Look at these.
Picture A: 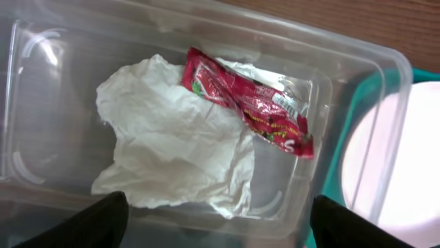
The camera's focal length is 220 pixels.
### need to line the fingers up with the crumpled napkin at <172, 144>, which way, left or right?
left

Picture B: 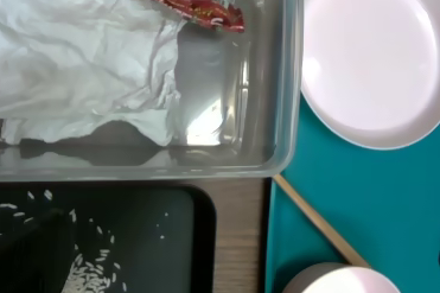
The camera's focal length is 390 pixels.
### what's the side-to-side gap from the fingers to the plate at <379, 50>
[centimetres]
right by 12.1 centimeters

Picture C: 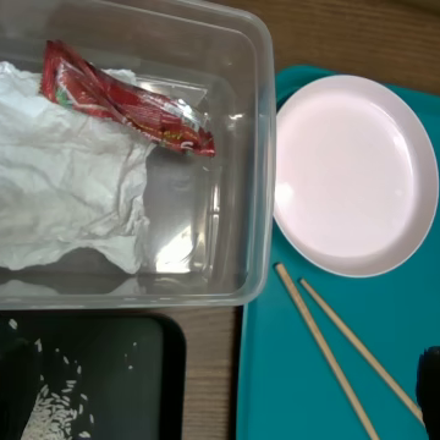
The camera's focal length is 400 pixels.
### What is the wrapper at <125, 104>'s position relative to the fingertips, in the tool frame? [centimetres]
left by 7.7 centimeters; up by 2.1 centimeters; forward by 23.1 centimeters

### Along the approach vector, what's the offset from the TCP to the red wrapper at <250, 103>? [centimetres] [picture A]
12.3 centimeters

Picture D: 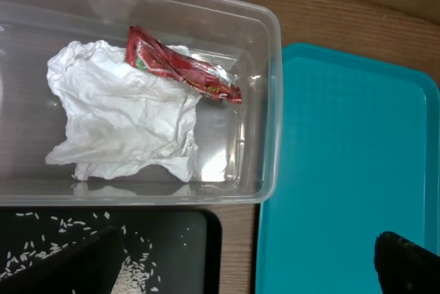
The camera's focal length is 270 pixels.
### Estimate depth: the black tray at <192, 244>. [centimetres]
31.4 centimeters

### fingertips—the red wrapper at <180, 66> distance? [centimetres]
24.6 centimeters

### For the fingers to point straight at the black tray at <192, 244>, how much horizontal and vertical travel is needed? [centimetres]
left by 6.8 centimeters; down by 16.9 centimeters

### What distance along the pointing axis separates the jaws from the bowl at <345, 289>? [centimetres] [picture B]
15.6 centimeters

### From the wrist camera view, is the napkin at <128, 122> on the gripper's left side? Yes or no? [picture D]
yes

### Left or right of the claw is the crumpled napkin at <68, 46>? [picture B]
left

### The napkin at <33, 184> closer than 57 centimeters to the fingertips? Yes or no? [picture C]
yes

